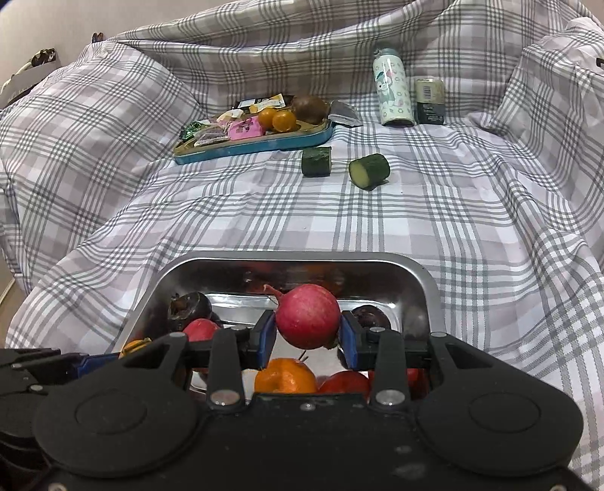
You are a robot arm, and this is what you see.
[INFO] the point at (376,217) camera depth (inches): 11
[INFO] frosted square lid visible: N
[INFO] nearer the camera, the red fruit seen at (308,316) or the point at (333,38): red fruit seen at (308,316)
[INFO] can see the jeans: N
